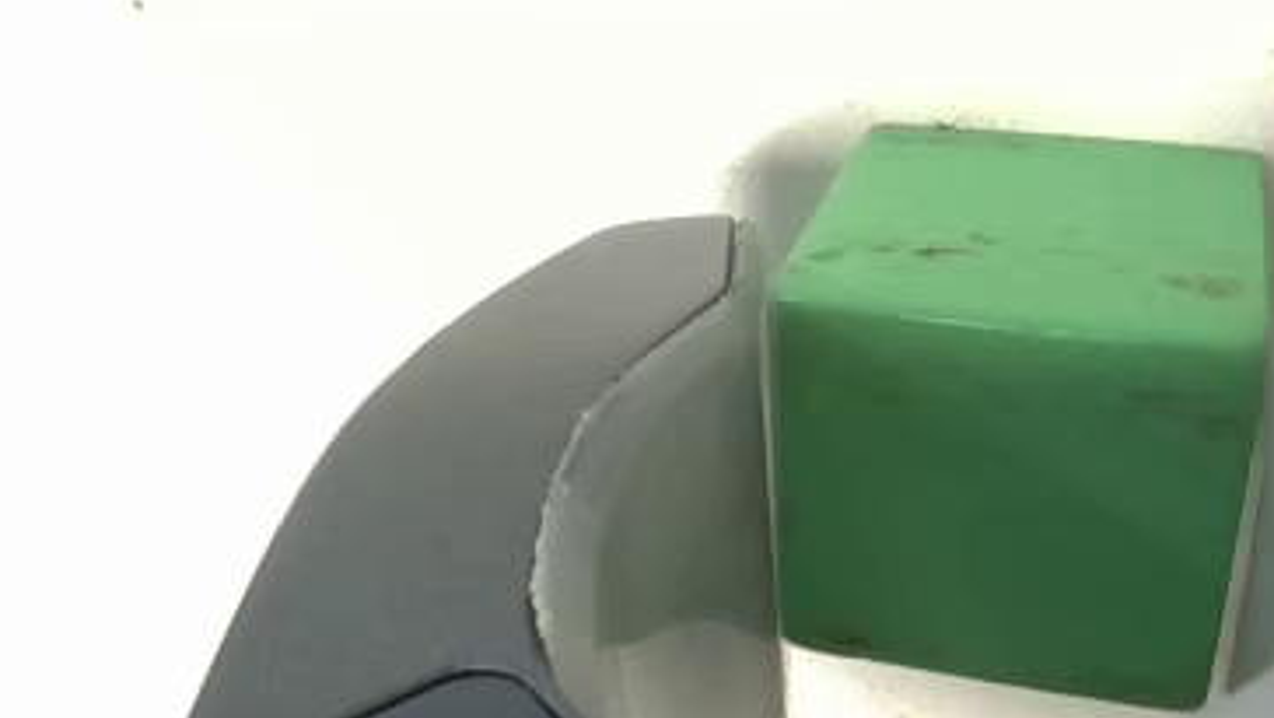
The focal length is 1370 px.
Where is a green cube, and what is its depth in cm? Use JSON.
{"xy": [1013, 320], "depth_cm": 10.8}
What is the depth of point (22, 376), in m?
0.205
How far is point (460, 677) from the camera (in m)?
0.074
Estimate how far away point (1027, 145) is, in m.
0.138
